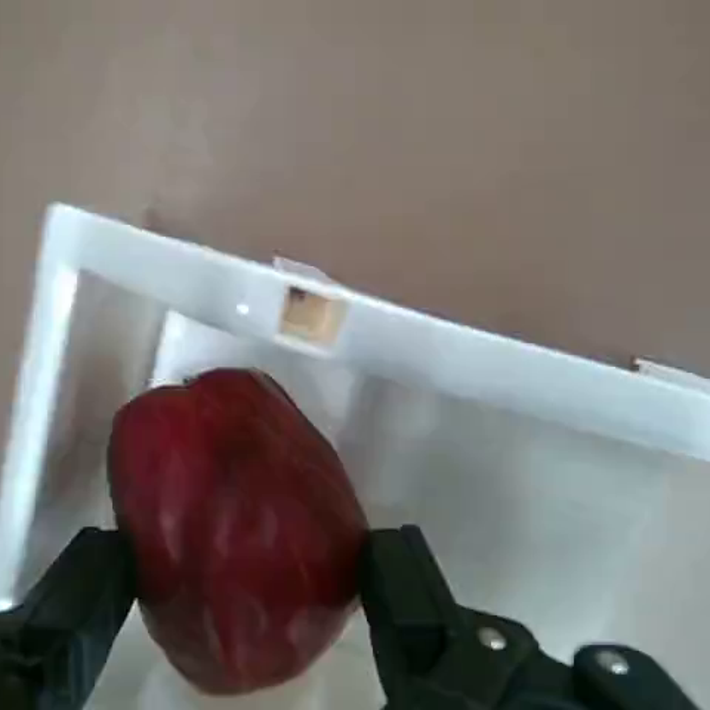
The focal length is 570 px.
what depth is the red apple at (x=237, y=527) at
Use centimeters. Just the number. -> 11.9
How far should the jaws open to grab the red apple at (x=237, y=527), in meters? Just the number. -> 0.052
